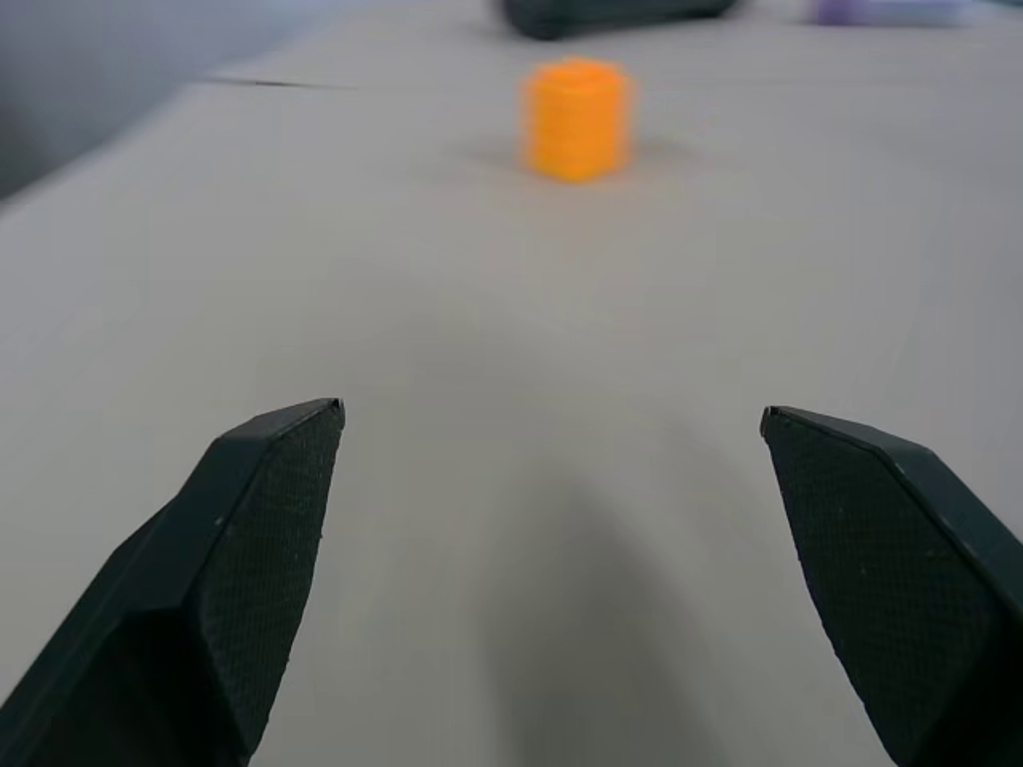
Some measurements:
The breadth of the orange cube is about 1.8in.
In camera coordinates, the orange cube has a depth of 10.3in.
